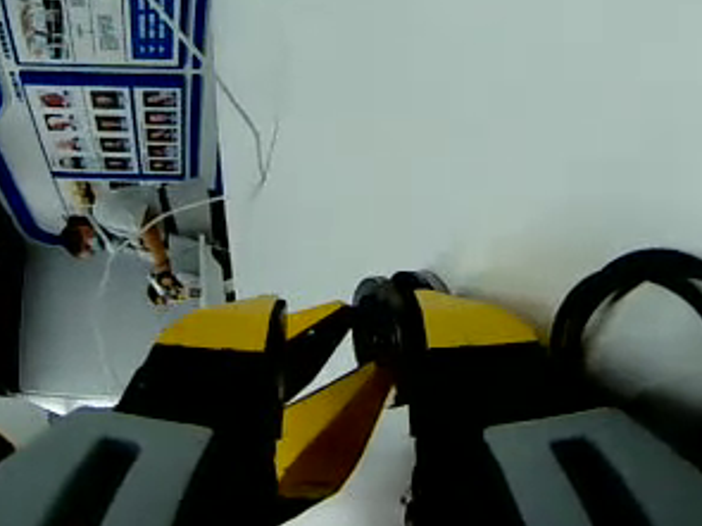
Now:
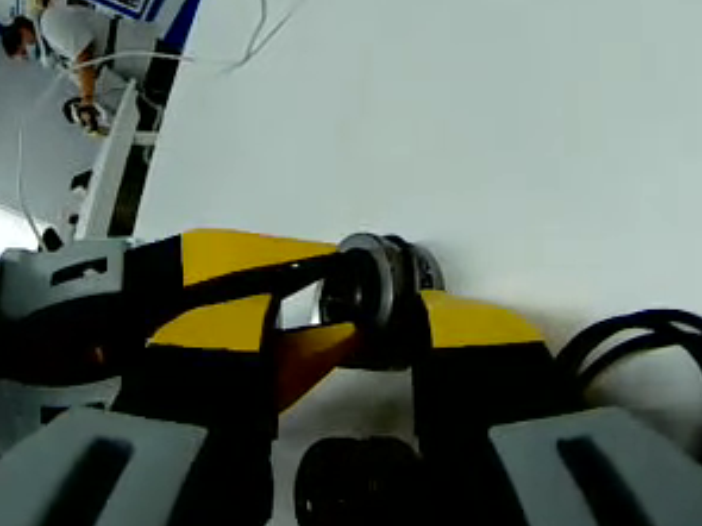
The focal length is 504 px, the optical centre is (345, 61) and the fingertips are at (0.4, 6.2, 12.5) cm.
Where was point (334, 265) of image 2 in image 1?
[351, 317]
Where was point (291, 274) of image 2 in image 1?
[322, 336]
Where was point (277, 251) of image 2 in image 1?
[305, 320]
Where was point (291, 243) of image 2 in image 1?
[317, 310]
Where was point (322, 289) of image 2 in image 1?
[352, 341]
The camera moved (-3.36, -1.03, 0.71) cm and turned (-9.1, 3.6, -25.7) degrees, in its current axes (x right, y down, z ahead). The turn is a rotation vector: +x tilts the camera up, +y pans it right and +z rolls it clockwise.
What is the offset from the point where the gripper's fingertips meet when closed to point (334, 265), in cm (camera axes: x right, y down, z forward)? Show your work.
Match in image 1: (351, 317)
Lens distortion: too large to triangulate
Depth: about 13.8 cm
Right of the camera: about -0.3 cm
Down from the camera: about 5.9 cm
Offset = (right, down, depth) - fingertips = (-0.3, 5.9, 13.8) - (0.4, 6.2, 12.5) = (-0.7, -0.3, 1.3) cm
Would closing now pinch that exact spot? maybe
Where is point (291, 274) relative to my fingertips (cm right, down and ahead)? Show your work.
Match in image 1: (322, 336)
Lens distortion: too large to triangulate
Depth: about 13.5 cm
Right of the camera: about -1.5 cm
Down from the camera: about 6.1 cm
Offset = (right, down, depth) - fingertips = (-1.5, 6.1, 13.5) - (0.4, 6.2, 12.5) = (-1.9, -0.1, 1.0) cm
Would closing now pinch that exact spot? maybe
